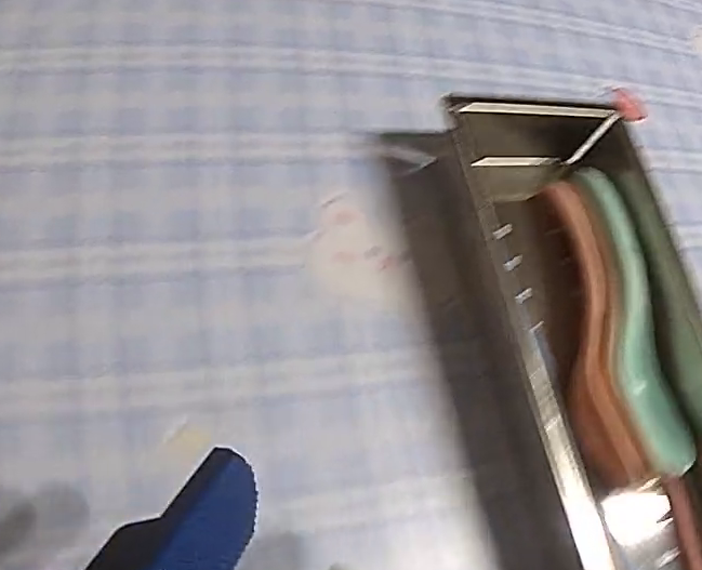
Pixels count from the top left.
### How far is the mint spoon at [647, 326] from the spot at pixel [76, 204] (meters)?
0.247 metres

### Please give distance of the spot at pixel [114, 250] from the spot at pixel [696, 400]. (in meters)
0.249 metres

### If I drew a straight line from the spot at pixel [689, 189] to the spot at pixel [48, 243], how long would it be (meters)?
0.331 metres

### How far from the spot at pixel [114, 450] is the spot at pixel [604, 445] (meters)?
0.183 metres

### Does the gap between the lens and the spot at pixel [689, 189] exceed 0.49 metres?
no

### How far off is the spot at pixel [696, 400] from whoever took this picture (meters)?
0.258 metres

### The mint spoon at [647, 326] is how far from the camera (meters)?
0.273 metres

